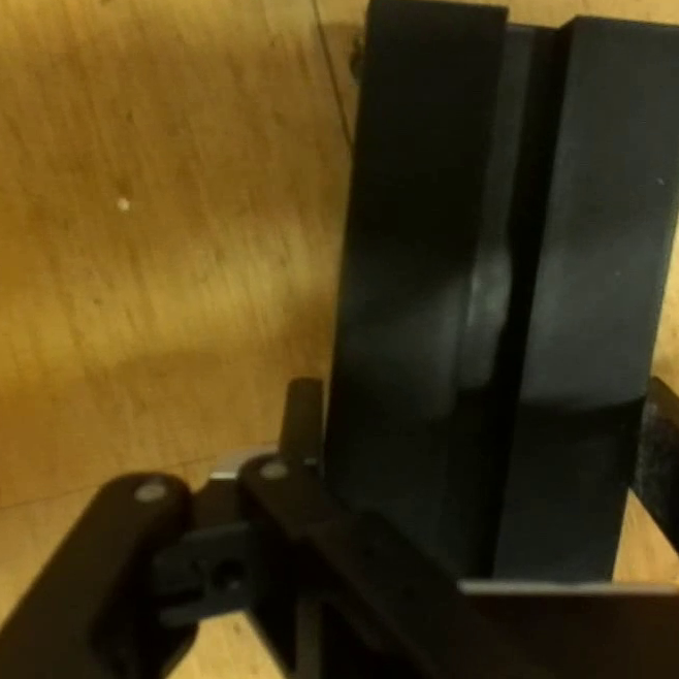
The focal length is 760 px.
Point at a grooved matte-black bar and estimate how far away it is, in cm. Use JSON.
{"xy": [633, 59], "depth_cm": 14.5}
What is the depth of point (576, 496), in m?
0.17
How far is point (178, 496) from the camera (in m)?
0.11
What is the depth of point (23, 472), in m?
0.19
